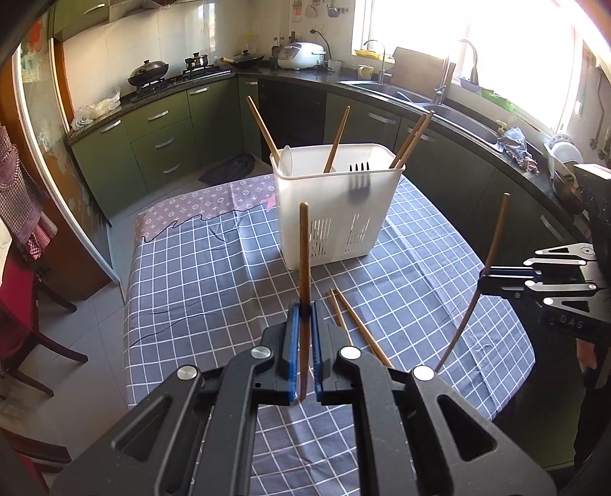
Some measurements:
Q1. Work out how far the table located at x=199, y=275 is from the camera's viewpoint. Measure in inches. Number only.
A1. 12.5

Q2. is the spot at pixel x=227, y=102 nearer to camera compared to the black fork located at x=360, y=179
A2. No

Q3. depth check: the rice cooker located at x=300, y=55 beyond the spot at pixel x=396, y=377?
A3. Yes

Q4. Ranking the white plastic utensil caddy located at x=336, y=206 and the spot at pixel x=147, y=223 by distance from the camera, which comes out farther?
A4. spot at pixel x=147, y=223

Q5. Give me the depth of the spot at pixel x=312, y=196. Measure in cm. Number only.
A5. 22.6

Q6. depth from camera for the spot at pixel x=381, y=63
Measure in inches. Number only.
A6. 41.0

